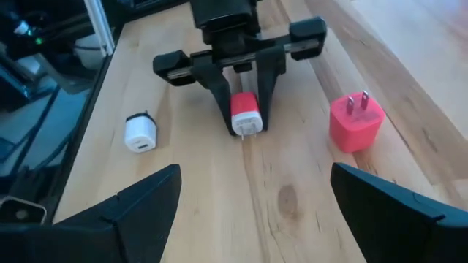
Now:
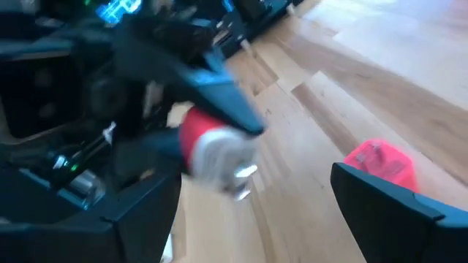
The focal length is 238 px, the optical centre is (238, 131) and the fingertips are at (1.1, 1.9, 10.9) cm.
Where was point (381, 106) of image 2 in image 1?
[371, 74]
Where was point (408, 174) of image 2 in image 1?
[375, 125]
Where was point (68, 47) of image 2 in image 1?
out of view
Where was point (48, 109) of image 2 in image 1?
out of view
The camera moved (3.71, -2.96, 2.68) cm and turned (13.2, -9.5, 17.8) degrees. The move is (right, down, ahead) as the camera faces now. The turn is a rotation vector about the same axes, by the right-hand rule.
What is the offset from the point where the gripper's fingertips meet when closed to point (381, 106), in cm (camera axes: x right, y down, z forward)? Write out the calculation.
Same point in image 1: (371, 74)
Lens distortion: small
Without the rotation = (371, 74) rotated by (-13.2, 9.5, -17.8) degrees = (402, 80)
Parallax in y = 80 - 106 = -26 px
Pixels from centre = 80 - 131 = -51 px
Depth = (focal length × move down - pixels from centre × move ahead) / parallax = (238 × (-2.96) - (-51) × 2.68) / (-26) = (-704.48 - (-136.68)) / (-26) = -567.8 / (-26) = 21.8 cm
Right of the camera = (x - centre x) × depth / focal length = (381 - 238) × 21.8 / 238 = 13.1 cm
Down from the camera = (y - centre y) × depth / focal length = (106 - 131) × 21.8 / 238 = -2.3 cm
Offset = (right, down, depth) - fingertips = (13.1, -2.3, 21.8) - (1.1, 1.9, 10.9) = (12.0, -4.2, 10.9) cm
If I closed now, would that point be between the fingertips? no
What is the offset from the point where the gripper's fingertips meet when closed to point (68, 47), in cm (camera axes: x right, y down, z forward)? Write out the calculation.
Same point in image 1: out of view, so can't triangulate
Estimated depth ≈ 12.3 cm
Right of the camera ≈ -9.0 cm
Down from the camera ≈ -4.4 cm
Offset = (right, down, depth) - fingertips = (-9.0, -4.4, 12.3) - (1.1, 1.9, 10.9) = (-10.1, -6.3, 1.4) cm
If I closed now, would that point be between the fingertips? no
